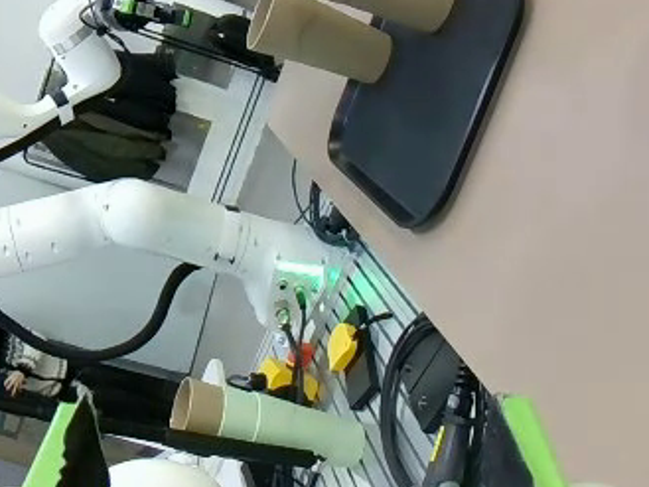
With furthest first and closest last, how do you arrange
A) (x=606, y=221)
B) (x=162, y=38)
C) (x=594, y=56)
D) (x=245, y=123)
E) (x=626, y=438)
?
(x=245, y=123) > (x=162, y=38) > (x=594, y=56) > (x=606, y=221) > (x=626, y=438)

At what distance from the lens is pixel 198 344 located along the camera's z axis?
4872mm

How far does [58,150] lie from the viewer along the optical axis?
4186mm

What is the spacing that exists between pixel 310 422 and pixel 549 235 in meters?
0.52

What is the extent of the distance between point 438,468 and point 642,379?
1.193 feet

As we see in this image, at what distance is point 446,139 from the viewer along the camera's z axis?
65.0cm

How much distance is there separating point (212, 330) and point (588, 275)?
4.35 metres

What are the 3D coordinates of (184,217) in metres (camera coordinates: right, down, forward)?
(-0.217, -0.039, 1.094)

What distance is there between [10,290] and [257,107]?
2.06m

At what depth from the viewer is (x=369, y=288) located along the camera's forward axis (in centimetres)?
105.1

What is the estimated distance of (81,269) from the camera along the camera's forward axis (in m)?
4.51

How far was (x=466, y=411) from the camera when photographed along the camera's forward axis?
0.71 metres

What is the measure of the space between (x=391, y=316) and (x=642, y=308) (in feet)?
1.94

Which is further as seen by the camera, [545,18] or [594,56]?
[545,18]

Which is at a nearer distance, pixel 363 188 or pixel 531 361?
pixel 531 361

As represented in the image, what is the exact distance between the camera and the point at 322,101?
1023 millimetres

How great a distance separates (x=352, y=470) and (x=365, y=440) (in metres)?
0.05

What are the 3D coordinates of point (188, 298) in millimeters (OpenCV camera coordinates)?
(-917, 378, 4758)

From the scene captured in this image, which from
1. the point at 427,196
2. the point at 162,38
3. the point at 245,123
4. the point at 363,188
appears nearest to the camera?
the point at 427,196

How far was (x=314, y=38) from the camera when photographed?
78.1 centimetres

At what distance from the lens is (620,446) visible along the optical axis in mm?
369

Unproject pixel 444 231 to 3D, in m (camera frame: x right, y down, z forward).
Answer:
(0.105, -0.010, 0.614)

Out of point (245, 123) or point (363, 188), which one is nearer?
point (363, 188)
